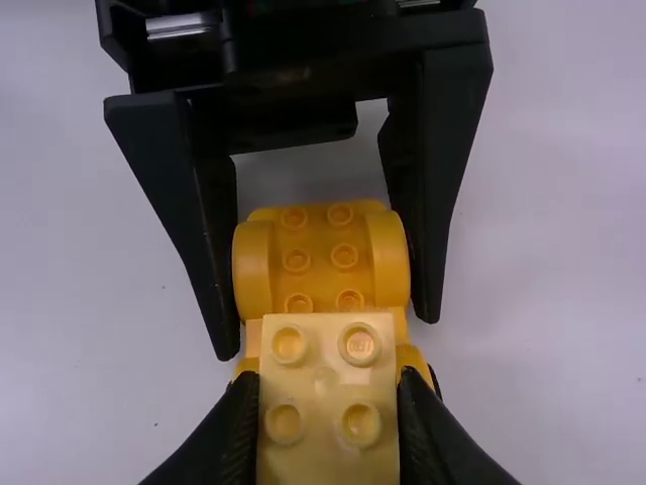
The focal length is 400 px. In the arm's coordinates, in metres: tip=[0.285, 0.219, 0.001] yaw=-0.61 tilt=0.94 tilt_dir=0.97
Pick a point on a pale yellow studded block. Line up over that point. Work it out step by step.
Pale yellow studded block: pixel (328, 368)
Going straight down, the gripper lands at: (327, 392)
Offset right in the picture: about 0.001 m
Offset up in the picture: about 0.004 m
Picture right, in the arm's axes = (cos(yaw), sin(yaw)) = (cos(-0.61), sin(-0.61)) = (0.820, -0.573)
Picture up, in the arm's axes = (-sin(yaw), cos(yaw)) = (0.573, 0.820)
Move = offset right * picture right + offset up * picture up = 0.001 * (0.820, -0.573) + 0.004 * (0.573, 0.820) = (0.003, 0.003) m
Target = tip + move = (0.285, 0.219) + (0.003, 0.003) = (0.288, 0.222) m
Distance to move = sqrt(0.003^2 + 0.003^2) = 0.004 m
Lined up before moving (within 0.02 m)? 0.004 < 0.02, so yes
